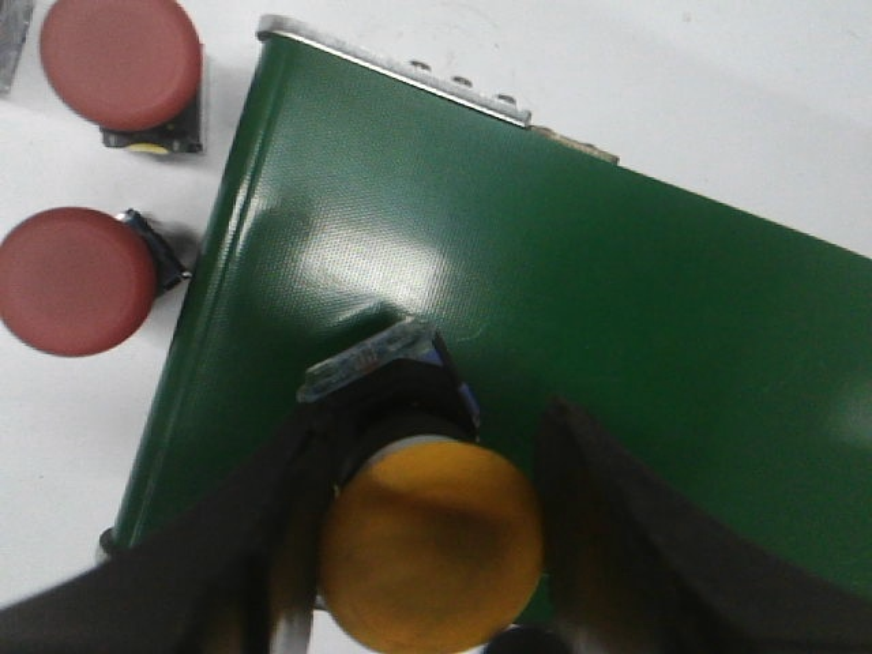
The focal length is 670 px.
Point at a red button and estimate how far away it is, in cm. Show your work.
Location: (76, 271)
Opposite edges: (77, 207), (77, 354)
Size in the image = 354 - 207 = 147 px
Physical size ~ 3.7 cm
Distance = focal length * physical size / size in the image = 670 * 3.7 / 147 = 16.9 cm
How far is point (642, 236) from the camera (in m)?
0.211
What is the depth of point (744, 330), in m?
0.222
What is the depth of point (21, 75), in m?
0.231
